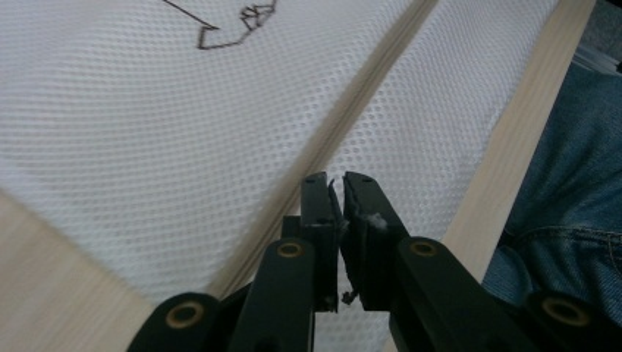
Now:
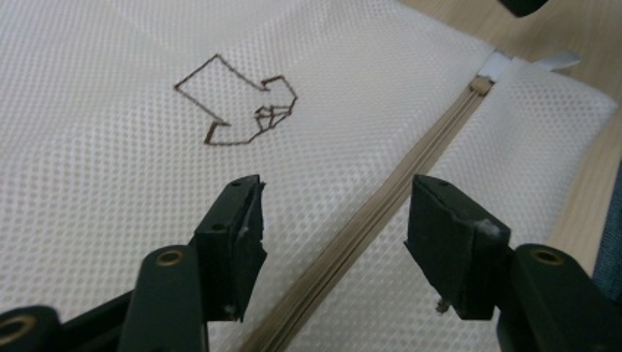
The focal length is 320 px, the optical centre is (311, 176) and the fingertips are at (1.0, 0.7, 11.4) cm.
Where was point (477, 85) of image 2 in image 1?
out of view
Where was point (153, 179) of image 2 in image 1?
[158, 86]
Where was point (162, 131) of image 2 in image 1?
[155, 40]
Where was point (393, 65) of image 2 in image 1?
out of view
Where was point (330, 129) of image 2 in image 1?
[315, 20]
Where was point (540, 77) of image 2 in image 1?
out of view
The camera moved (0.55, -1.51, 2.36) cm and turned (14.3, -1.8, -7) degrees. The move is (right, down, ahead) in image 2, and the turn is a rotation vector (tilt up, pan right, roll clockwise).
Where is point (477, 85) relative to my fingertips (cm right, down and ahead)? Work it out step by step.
In image 1: out of view, so can't triangulate
Depth ~ 20.5 cm
Right of the camera ~ 10.8 cm
Down from the camera ~ -5.9 cm
From the fingertips = (right, down, depth) - fingertips = (10.8, -5.9, 20.5) - (1.0, 0.7, 11.4) = (9.8, -6.6, 9.1) cm
Would the fingertips close on that exact spot? no
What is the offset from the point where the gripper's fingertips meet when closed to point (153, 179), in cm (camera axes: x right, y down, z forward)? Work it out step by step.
In image 1: (158, 86)
Lens distortion: small
Corrected for the turn = (158, 86) rotated by (-14.3, 1.8, 7) degrees = (183, 152)
Disparity in x = 183 - 153 = 30 px
Pixels from centre = 183 - 311 = -128 px
Depth = (focal length * move right - pixels from centre * move ahead) / disparity = (320 * 0.55 - (-128) * 2.36) / 30 = (176 - (-302.08)) / 30 = 478.08 / 30 = 15.9 cm
Right of the camera = (x - centre x) * depth / focal length = (153 - 311) * 15.9 / 320 = -7.9 cm
Down from the camera = (y - centre y) * depth / focal length = (179 - 176) * 15.9 / 320 = 0.1 cm
From the fingertips = (right, down, depth) - fingertips = (-7.9, 0.1, 15.9) - (1.0, 0.7, 11.4) = (-8.9, -0.6, 4.5) cm
Would the fingertips close on that exact spot? no
